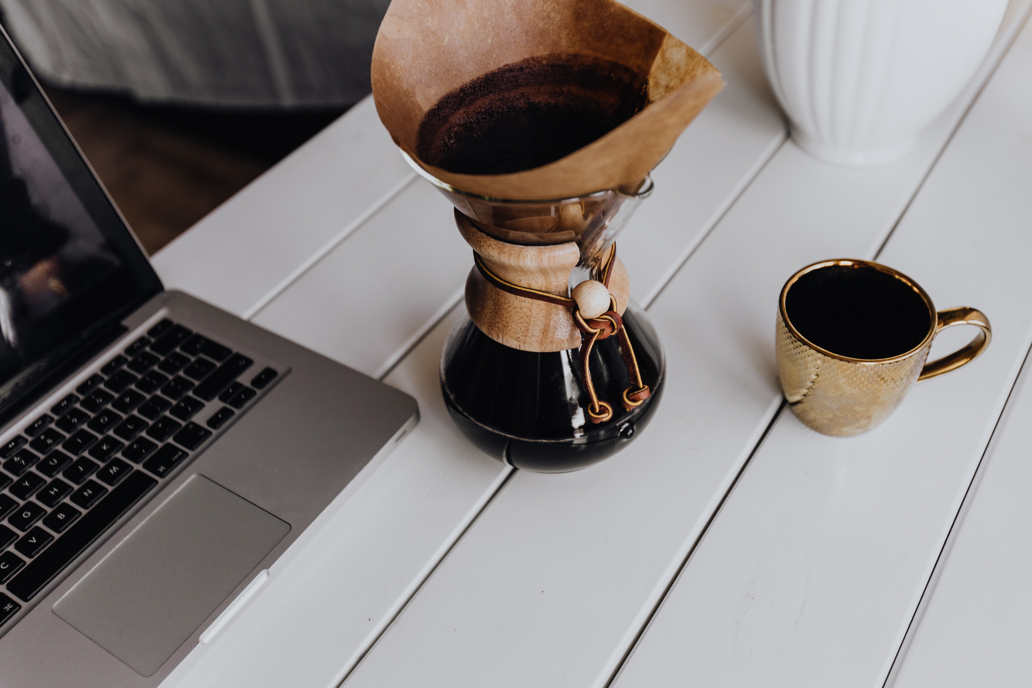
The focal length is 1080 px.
Can you estimate how wide the gold mug at (860, 342) actually is?
1. 0.010 m
2. 0.050 m
3. 0.109 m
4. 0.023 m
=> 3. 0.109 m
Estimate the physical length of the trackpad at (171, 572) from the picture.
1. 0.206 m
2. 0.026 m
3. 0.051 m
4. 0.103 m
=> 4. 0.103 m
Where along the depth axis is the gold mug at (860, 342), counting from the camera?
1. 1.255 m
2. 5.927 m
3. 2.728 m
4. 0.578 m
=> 4. 0.578 m
